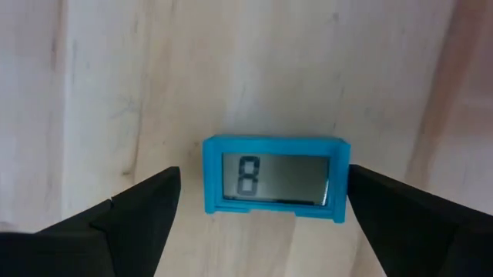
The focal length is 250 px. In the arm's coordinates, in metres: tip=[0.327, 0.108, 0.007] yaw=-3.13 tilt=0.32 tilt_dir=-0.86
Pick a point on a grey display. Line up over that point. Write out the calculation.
Grey display: at (264, 177)
Going straight down, the gripper lands at: (270, 174)
Error right in the image ≈ -0.003 m
Error up in the image ≈ -0.002 m
Image right, in the arm's axes = (cos(yaw), sin(yaw)) = (cos(-3.13), sin(-3.13)) = (-1.000, -0.012)
Image up, in the arm's axes = (-sin(yaw), cos(yaw)) = (0.012, -1.000)
Move = error right × image right + error up × image up = -0.003 × (-1.000, -0.012) + (-0.002) × (0.012, -1.000) = (0.003, 0.002) m
Goal = tip + move = (0.327, 0.108) + (0.003, 0.002) = (0.330, 0.110) m
Distance to move = √(0.003² + 0.002²) = 0.004 m
Lined up to begin with (within 0.02 m)? 0.004 < 0.02, so yes
